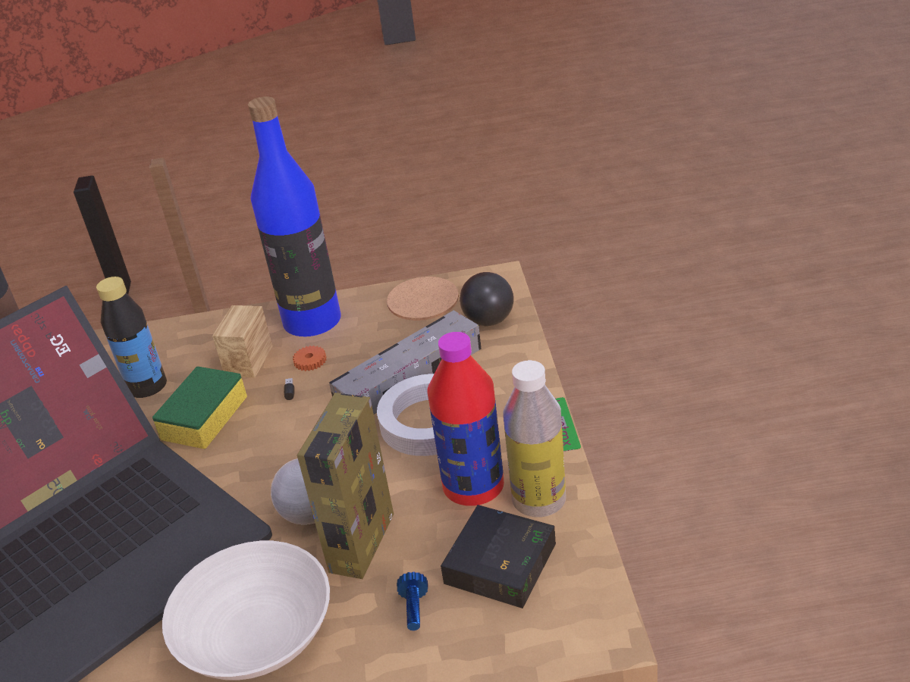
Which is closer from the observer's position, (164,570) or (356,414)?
(356,414)

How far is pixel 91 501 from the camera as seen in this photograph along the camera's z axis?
3.626ft

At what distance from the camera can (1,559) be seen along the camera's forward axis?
1.051m

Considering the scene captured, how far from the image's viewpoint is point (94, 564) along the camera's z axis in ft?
3.385

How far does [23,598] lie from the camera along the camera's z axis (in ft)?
3.303

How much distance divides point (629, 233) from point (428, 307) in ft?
5.089

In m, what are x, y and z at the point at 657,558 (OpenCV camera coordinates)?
(0.368, 0.396, 1.902)

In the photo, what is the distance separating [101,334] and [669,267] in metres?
1.625

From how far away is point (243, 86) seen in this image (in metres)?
3.885

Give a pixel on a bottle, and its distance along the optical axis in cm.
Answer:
(291,231), 123.1 cm

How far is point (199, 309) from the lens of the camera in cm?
262.3

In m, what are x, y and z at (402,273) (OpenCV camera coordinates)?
(-0.139, -0.178, 2.753)

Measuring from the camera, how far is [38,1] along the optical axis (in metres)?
3.758

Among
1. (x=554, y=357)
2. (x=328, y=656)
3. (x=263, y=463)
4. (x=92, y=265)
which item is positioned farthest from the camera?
(x=92, y=265)

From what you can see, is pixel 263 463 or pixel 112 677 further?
pixel 263 463

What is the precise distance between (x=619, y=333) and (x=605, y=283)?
0.682 ft

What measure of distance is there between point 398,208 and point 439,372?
208.7 centimetres

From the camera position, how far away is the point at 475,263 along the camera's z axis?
2753mm

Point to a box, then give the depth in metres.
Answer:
(499, 555), 0.967 metres
